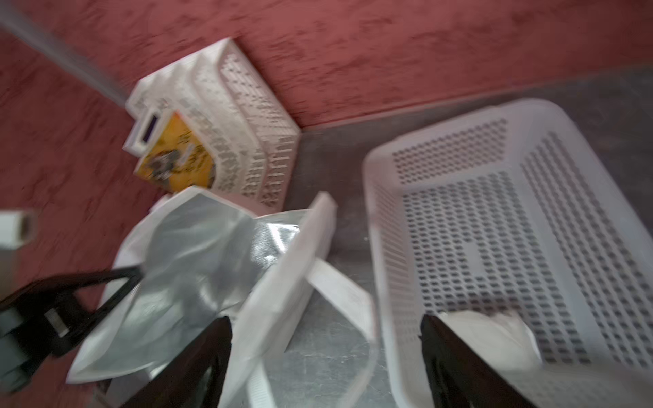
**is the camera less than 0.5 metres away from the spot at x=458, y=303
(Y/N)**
Y

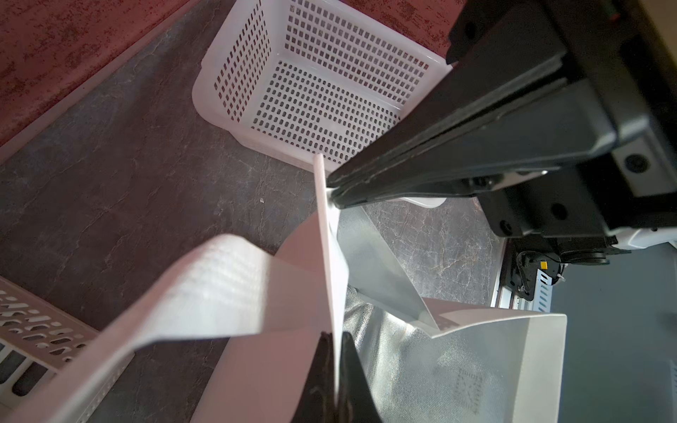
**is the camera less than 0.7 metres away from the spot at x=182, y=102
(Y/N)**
Y

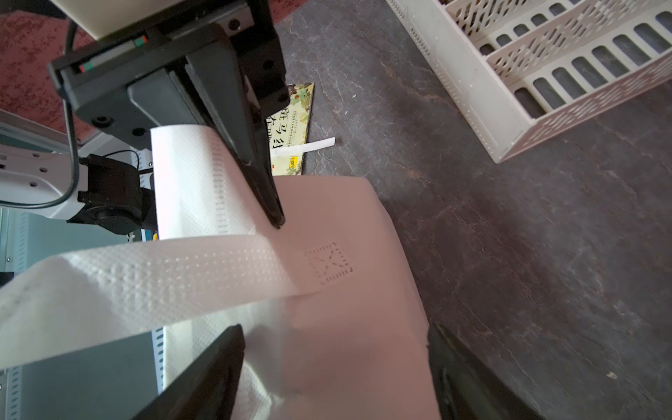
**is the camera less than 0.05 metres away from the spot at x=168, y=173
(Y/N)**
N

